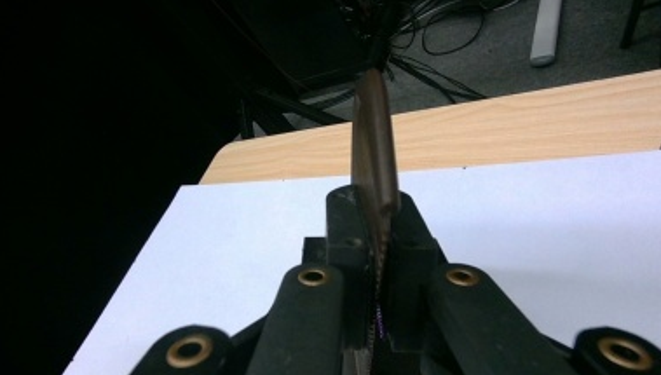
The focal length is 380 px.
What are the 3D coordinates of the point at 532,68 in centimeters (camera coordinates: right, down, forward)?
(63.8, -37.4, 119.1)

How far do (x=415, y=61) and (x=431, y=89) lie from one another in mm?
204

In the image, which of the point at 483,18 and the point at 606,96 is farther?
the point at 483,18

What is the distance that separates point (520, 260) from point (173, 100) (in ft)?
4.501

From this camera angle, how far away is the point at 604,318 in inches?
7.70

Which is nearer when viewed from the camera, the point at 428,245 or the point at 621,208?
the point at 428,245

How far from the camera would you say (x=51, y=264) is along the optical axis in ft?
3.274

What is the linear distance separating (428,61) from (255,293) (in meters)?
1.369

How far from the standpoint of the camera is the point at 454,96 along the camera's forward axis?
4.264 feet

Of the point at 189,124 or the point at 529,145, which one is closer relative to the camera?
the point at 529,145

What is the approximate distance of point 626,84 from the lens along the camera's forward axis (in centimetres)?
29.5

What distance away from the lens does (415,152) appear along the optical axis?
37.0 centimetres

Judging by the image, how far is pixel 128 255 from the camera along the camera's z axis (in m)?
1.178

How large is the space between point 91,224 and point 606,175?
122.3 centimetres

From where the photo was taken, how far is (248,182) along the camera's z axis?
17.99 inches

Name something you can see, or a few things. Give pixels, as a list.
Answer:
- comb (374, 135)

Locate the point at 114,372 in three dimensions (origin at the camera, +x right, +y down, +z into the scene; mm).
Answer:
(-216, 185, 374)

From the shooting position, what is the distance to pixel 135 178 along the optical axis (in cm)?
122.1
